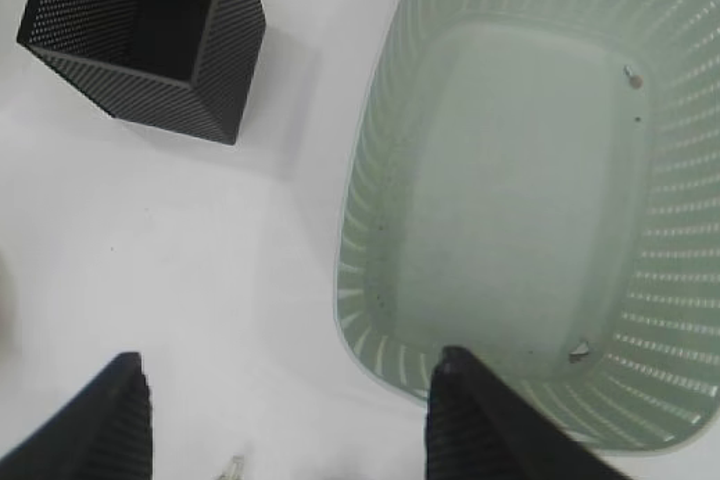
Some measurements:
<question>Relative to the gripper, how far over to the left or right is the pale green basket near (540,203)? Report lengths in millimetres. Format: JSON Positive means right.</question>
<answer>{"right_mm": 134}</answer>
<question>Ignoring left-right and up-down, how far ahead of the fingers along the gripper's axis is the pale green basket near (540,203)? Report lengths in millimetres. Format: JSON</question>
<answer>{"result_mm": 217}</answer>
